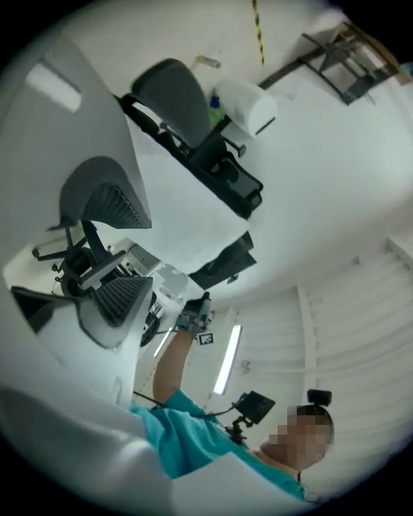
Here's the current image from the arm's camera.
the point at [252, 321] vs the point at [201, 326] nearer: the point at [201, 326]
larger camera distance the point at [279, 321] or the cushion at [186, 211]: the point at [279, 321]
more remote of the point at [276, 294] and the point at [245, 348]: the point at [276, 294]
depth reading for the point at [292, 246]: 1.60 meters
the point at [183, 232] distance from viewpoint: 0.40 meters
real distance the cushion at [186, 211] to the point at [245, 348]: 2.50 meters
